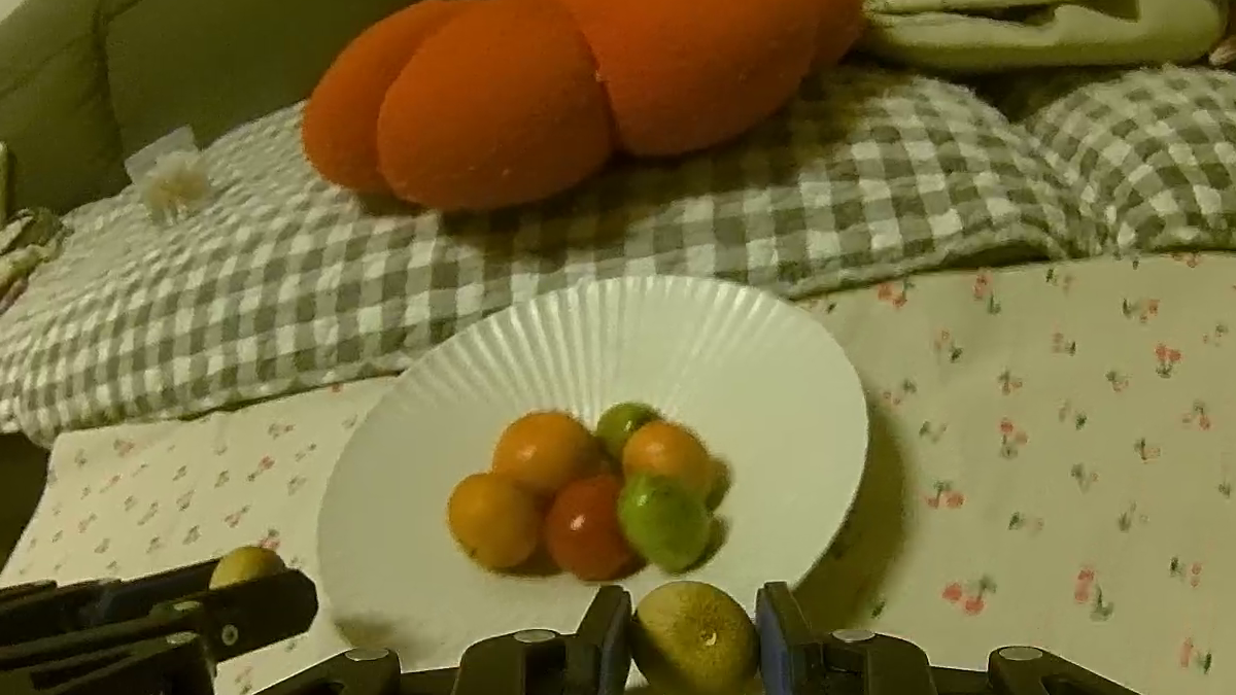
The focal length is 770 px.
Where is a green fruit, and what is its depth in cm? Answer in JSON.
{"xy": [664, 522], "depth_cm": 24.3}
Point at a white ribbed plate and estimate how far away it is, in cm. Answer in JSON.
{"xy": [722, 359], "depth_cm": 31.9}
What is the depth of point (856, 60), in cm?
50.6
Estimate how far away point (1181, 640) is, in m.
0.207
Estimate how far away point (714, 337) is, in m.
0.324
